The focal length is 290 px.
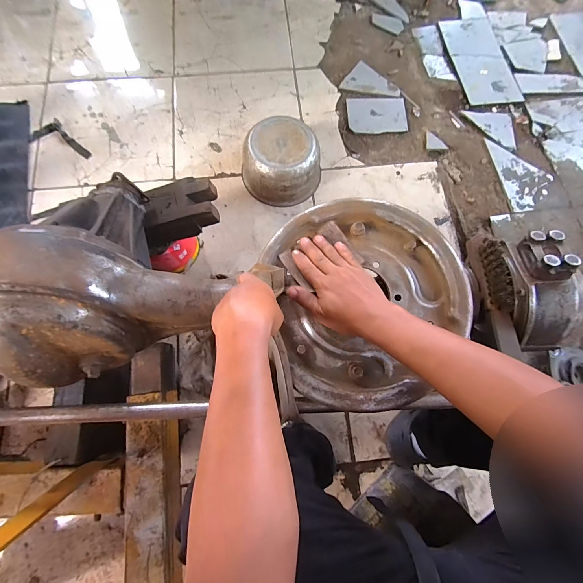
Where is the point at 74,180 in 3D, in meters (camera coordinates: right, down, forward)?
(-0.628, -0.321, 0.854)

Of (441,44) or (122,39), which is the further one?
(122,39)

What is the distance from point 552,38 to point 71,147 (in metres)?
1.65

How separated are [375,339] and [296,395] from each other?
13.3cm

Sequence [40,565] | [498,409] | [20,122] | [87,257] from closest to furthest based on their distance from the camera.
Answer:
[498,409] → [87,257] → [40,565] → [20,122]

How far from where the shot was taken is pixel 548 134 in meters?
0.94

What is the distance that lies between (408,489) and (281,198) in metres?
0.73

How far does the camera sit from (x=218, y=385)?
27.0 cm

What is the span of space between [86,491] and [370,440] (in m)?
0.57

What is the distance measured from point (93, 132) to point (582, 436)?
1223mm

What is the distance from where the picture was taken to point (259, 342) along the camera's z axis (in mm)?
280

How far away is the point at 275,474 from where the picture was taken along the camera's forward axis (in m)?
0.24

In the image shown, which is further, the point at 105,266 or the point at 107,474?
the point at 107,474

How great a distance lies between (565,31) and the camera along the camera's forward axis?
1.05 metres

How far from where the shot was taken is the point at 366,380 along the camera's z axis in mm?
402

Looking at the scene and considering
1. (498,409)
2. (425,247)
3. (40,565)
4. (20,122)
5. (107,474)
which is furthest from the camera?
(20,122)

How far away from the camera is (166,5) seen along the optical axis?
1.03 metres

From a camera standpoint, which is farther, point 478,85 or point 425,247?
point 478,85

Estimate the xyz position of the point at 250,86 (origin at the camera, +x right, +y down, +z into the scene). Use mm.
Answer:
(-133, -669, 961)

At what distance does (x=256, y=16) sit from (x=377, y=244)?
1105 mm

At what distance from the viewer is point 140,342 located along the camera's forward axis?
47.8cm

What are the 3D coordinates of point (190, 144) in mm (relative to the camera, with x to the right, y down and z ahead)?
(-308, -447, 899)

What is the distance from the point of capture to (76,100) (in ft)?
3.00
